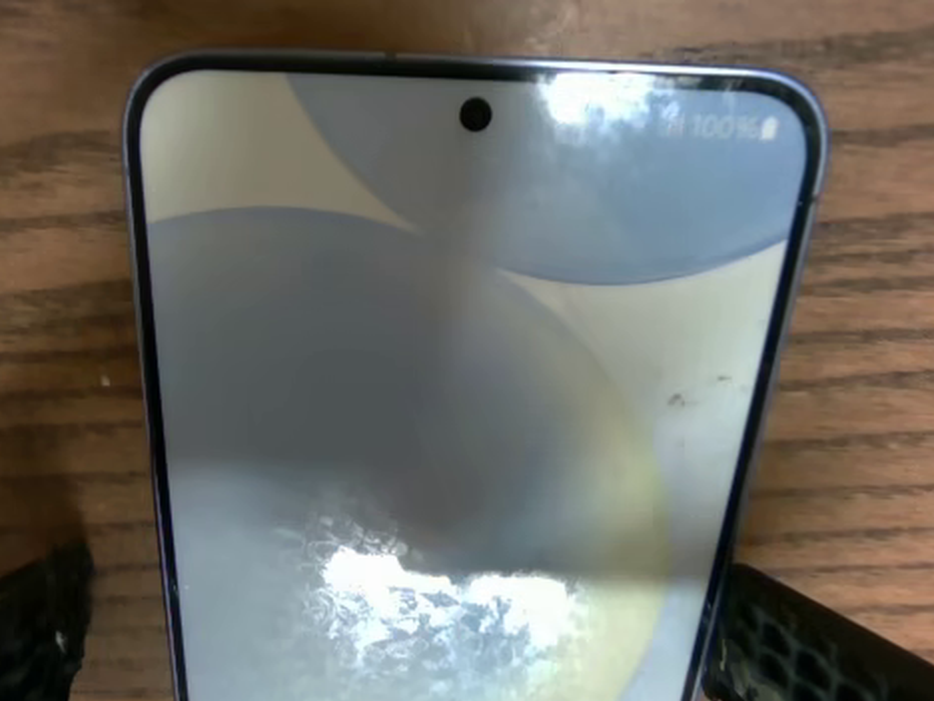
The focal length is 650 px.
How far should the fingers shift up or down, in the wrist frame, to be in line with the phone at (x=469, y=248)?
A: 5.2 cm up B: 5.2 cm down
A
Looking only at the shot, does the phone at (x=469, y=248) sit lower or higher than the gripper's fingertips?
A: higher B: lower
A
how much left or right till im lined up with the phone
0.9 cm to the right
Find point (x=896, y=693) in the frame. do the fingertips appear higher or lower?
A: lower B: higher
B
